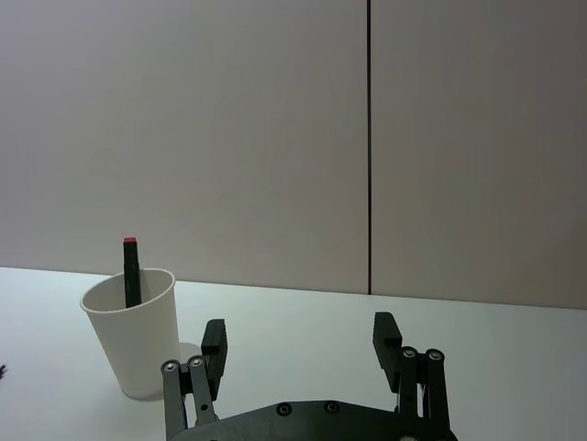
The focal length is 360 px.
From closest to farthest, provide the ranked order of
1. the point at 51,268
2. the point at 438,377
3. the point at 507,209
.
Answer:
the point at 438,377 < the point at 507,209 < the point at 51,268

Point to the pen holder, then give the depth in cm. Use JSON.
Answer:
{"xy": [133, 329], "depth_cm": 32.6}

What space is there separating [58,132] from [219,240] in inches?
11.94

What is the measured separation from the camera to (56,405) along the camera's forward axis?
36.7cm

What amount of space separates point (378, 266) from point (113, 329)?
13.20 inches

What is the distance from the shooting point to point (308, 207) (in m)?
0.498

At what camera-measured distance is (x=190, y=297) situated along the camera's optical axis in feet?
1.793

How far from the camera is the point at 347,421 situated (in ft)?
0.350

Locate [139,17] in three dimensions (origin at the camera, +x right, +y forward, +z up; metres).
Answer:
(-0.197, 0.465, 0.264)

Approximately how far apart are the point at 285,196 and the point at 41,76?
1.326ft

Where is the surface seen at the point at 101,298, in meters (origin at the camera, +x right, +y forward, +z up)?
(-0.196, 0.369, -0.079)

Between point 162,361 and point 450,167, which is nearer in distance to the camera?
point 162,361

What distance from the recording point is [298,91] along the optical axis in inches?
17.61

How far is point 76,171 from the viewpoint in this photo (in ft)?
1.884

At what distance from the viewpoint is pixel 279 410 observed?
0.365ft

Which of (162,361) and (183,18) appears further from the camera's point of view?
(183,18)

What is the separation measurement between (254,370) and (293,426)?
1.008ft

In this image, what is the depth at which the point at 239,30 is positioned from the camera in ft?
1.443
